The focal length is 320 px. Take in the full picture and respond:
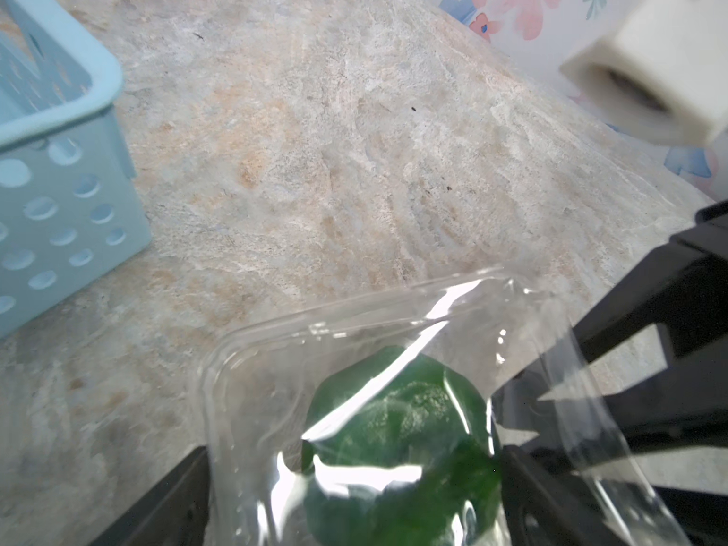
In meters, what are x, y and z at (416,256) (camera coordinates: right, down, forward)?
(0.036, -0.011, 0.221)

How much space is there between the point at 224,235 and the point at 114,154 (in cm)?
7.4

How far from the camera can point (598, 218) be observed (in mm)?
303

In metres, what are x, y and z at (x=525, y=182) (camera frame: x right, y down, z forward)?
(0.151, -0.079, 0.299)

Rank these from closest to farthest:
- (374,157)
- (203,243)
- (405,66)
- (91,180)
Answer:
(91,180) → (203,243) → (374,157) → (405,66)

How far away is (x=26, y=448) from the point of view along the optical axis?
12.2 cm

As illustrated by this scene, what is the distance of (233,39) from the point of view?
0.274 m

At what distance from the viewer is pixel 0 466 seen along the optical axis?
11.8cm

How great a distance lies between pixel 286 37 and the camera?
0.976 ft

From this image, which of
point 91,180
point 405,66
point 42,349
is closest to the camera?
point 91,180

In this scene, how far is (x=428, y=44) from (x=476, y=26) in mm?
174

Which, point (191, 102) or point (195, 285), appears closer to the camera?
point (195, 285)

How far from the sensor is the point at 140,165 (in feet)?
0.632

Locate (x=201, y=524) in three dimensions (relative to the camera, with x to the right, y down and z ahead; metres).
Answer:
(-0.044, 0.063, 0.084)

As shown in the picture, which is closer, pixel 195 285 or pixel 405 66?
pixel 195 285

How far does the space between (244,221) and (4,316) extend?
11.0cm

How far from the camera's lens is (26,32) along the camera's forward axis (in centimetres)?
12.4

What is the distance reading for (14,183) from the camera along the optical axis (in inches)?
3.84

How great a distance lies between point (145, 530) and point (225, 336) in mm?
103

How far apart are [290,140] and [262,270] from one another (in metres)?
0.106

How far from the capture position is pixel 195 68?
0.244m

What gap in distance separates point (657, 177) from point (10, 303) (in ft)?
1.796

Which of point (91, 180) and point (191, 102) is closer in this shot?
point (91, 180)
